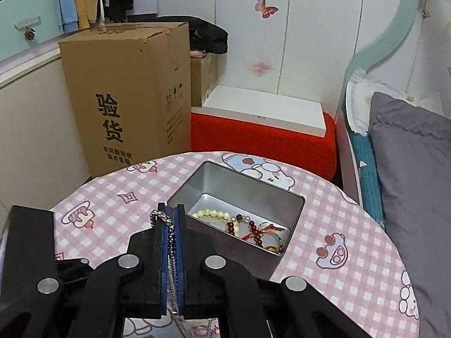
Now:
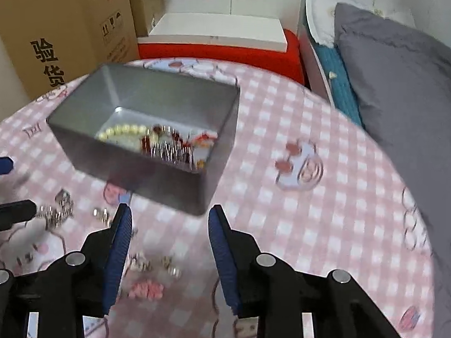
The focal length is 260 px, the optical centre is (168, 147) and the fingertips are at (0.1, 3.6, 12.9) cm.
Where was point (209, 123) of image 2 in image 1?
[274, 216]
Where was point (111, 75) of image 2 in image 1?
[209, 172]
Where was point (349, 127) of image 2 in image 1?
[370, 224]
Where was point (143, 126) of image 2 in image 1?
[227, 213]
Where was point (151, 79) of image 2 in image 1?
[237, 178]
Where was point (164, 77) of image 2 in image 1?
[248, 179]
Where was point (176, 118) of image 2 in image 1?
[249, 209]
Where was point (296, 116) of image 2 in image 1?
[334, 215]
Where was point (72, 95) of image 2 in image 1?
[184, 185]
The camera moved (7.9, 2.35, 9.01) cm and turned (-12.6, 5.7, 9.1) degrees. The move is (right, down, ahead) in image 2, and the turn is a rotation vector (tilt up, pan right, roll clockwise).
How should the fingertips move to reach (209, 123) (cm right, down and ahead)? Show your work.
In image 1: (274, 216)
Lens distortion: too large to triangulate
Depth by eye ~ 25.3 cm
Right of the camera = (x - centre x) * depth / focal length = (209 - 168) * 25.3 / 260 = 4.0 cm
Down from the camera = (y - centre y) * depth / focal length = (123 - 147) * 25.3 / 260 = -2.3 cm
Offset = (right, down, depth) - fingertips = (4.0, -2.3, 25.3) - (0.1, 3.6, 12.9) = (3.9, -5.9, 12.4) cm
If I closed now, would that point be between the fingertips? no
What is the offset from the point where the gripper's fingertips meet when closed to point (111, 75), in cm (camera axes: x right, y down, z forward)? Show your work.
In image 1: (209, 172)
Lens distortion: small
With the camera's turn undone = (209, 172) rotated by (12.6, -5.7, -9.1) degrees = (182, 110)
Parallax in x = 182 - 111 = 71 px
Pixels from centre = 182 - 168 = 14 px
Depth = (focal length * move right - pixels from centre * move ahead) / parallax = (260 * 7.9 - 14 * 9.01) / 71 = (2054 - 126.14) / 71 = 1927.86 / 71 = 27.2 cm
Right of the camera ~ -6.1 cm
Down from the camera ~ -7.9 cm
Offset = (right, down, depth) - fingertips = (-6.1, -7.9, 27.2) - (0.1, 3.6, 12.9) = (-6.2, -11.5, 14.3) cm
If I closed now, would that point be between the fingertips? no
